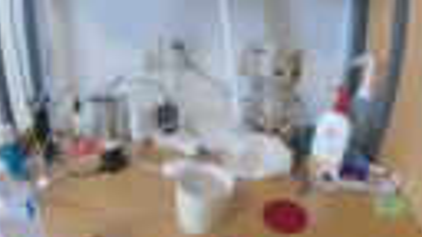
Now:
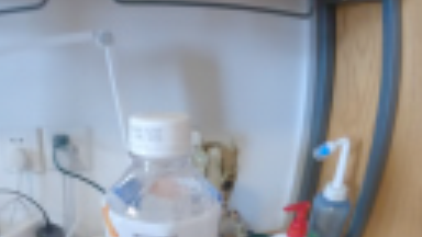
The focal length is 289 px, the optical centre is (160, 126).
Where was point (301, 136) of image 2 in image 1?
[343, 53]
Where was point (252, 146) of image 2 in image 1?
[309, 60]
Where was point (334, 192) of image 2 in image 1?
[364, 93]
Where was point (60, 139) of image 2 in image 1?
[177, 45]
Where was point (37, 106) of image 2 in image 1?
[160, 21]
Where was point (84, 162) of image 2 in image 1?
[192, 62]
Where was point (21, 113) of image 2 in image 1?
[147, 26]
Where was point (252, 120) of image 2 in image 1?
[310, 41]
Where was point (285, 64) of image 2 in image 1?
[333, 5]
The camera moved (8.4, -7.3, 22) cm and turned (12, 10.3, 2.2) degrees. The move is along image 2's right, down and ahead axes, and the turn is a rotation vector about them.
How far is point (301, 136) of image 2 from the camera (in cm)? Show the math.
Same point in image 1: (343, 53)
Lens distortion: too large to triangulate
Depth by eye: about 53.0 cm
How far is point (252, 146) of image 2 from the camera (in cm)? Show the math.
Same point in image 1: (309, 60)
Lens distortion: too large to triangulate
Depth by eye: about 52.8 cm
